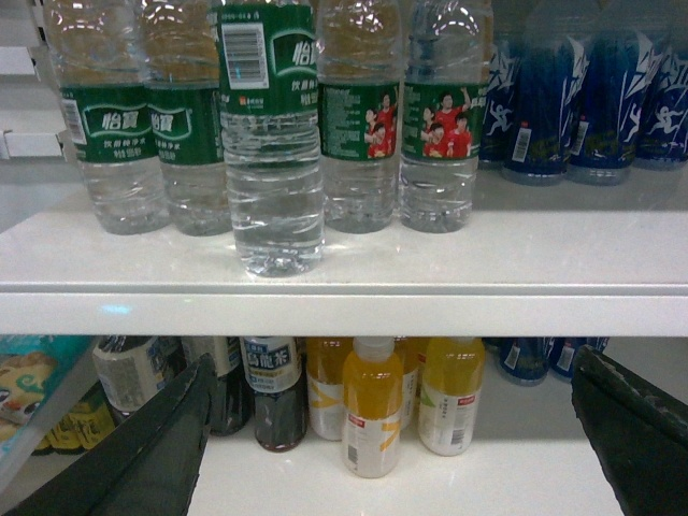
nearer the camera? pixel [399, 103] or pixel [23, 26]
I'd say pixel [399, 103].
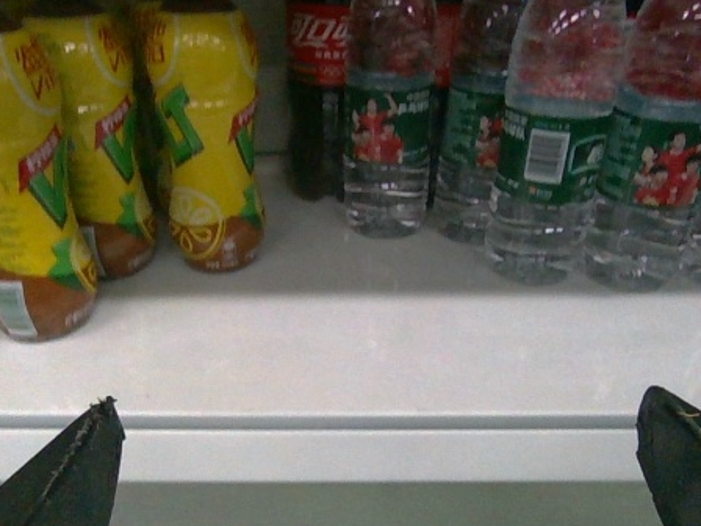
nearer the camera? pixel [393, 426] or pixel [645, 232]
I'd say pixel [393, 426].
